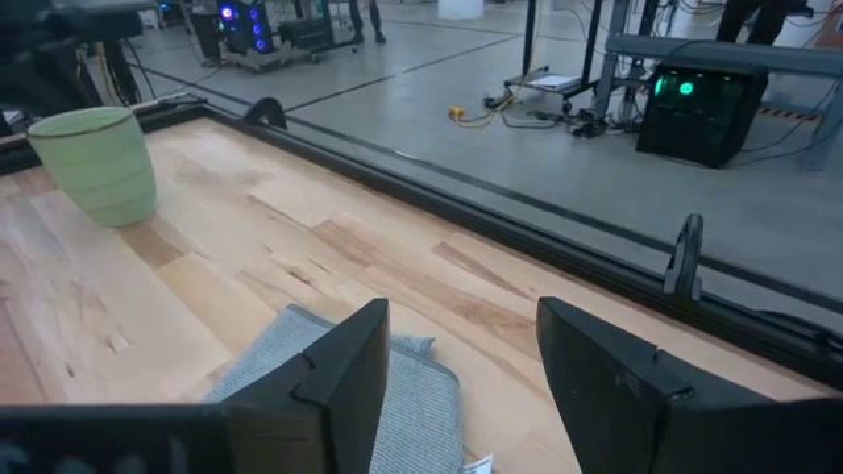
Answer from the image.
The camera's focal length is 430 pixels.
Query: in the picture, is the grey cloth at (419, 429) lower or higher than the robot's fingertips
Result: The grey cloth at (419, 429) is lower in the picture.
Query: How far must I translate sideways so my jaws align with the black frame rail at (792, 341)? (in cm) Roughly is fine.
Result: It's 22cm to the right.
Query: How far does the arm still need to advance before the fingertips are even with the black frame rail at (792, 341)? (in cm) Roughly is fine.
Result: Still 13cm.
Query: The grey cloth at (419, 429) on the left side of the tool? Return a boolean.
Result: true
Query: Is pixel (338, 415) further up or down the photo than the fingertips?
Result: Pixel (338, 415) is further down in the photo.
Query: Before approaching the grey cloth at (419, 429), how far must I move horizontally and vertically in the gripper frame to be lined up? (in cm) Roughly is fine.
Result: You'd move 1cm to the left and 12cm down.
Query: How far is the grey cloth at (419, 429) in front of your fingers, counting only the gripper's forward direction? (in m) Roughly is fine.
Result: Approximately 0.09m.
